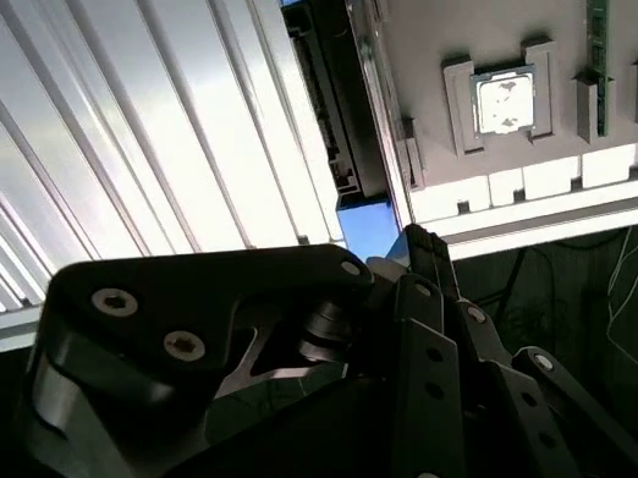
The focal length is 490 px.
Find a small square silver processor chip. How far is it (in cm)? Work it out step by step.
Pixel: (504, 94)
Opposite edges: (501, 71), (507, 132)
Size in the image = sqrt((507 - 501)**2 + (132 - 71)**2) = 61 px
Actual size ~ 3.5 cm
Distance = focal length * actual size / size in the image = 490 * 3.5 / 61 = 28.1 cm
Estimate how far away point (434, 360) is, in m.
0.097
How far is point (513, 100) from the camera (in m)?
0.286
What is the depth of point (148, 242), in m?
0.360
